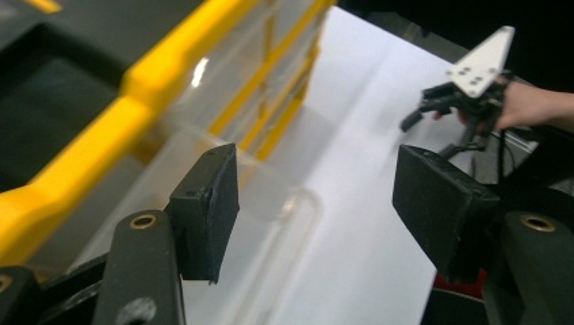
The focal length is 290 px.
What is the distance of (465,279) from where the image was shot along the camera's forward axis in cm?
7.9

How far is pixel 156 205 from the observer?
0.153 m

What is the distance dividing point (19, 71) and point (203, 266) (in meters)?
0.136

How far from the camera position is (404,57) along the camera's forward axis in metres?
0.586

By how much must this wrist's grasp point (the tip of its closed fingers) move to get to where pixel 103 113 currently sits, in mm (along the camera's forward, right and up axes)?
(20, -92, 24)

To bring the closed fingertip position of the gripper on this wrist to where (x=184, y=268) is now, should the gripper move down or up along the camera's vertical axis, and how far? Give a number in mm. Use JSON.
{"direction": "down", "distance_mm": 26}

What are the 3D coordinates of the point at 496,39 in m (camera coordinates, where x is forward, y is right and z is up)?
(0.370, 0.265, 0.156)

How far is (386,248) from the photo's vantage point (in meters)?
0.432

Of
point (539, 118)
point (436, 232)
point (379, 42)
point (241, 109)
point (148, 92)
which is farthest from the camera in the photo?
point (379, 42)

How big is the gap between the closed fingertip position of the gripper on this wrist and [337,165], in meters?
0.374

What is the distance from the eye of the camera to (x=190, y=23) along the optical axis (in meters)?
0.148

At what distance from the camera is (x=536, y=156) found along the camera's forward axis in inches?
20.66

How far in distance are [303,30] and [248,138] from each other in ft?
0.444

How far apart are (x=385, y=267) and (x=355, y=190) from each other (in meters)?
0.120

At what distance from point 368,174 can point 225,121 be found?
299 millimetres

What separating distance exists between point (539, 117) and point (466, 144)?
0.393 ft

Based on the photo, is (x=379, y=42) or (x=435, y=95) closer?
(x=435, y=95)

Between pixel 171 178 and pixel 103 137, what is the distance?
0.129 ft

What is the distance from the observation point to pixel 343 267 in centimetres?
41.4

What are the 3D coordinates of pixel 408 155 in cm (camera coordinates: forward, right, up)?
(9.7, 4.0, 0.3)

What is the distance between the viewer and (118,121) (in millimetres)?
130

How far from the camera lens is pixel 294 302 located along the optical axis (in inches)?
15.29

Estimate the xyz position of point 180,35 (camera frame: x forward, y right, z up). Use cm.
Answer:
(14.4, -5.2, 6.2)

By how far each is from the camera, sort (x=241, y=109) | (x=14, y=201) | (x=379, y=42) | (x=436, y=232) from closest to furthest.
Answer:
(x=436, y=232) → (x=14, y=201) → (x=241, y=109) → (x=379, y=42)

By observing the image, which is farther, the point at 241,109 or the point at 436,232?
the point at 241,109

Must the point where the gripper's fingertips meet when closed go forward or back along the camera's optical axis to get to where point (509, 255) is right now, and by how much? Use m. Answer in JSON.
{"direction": "back", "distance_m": 0.049}

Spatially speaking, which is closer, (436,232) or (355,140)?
(436,232)
